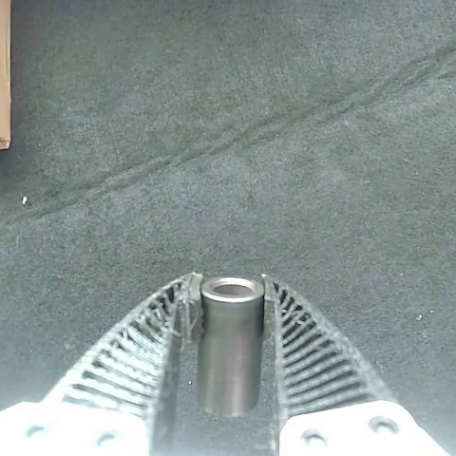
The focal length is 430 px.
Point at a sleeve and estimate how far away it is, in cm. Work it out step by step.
Position in the image: (229, 365)
Edges: (198, 346), (261, 349)
Size in pixels = sqrt((261 - 198)^2 + (349 - 346)^2) = 63 px
Physical size ≈ 1.8 cm
Distance from the camera = focal length * physical size / size in pixels = 430 * 1.8 / 63 = 12.3 cm
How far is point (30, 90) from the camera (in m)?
0.254
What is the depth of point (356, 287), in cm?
19.7
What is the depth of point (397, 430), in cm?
7.5
